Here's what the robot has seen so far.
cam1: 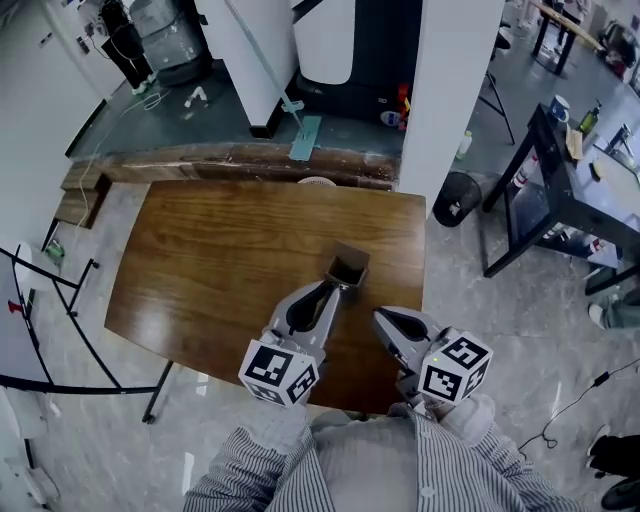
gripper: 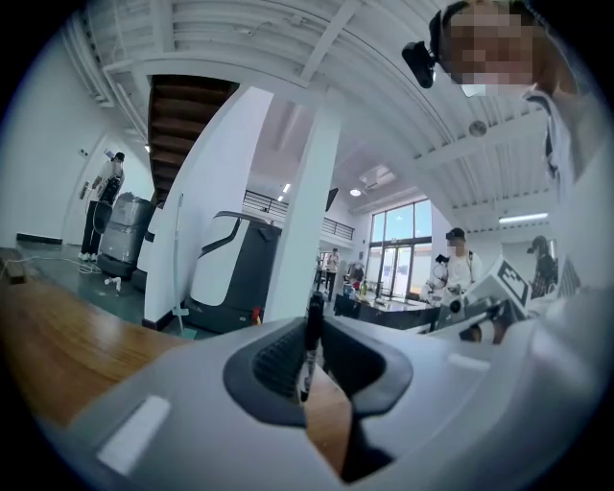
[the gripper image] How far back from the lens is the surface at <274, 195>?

23.0 feet

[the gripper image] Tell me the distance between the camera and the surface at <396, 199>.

19.8 feet

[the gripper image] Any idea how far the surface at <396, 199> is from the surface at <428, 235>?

7.3 feet

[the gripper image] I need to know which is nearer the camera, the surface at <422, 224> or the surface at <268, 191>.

The surface at <422, 224>

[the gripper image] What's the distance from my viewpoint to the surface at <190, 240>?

3.5 feet

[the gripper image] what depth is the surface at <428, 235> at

15.7 feet

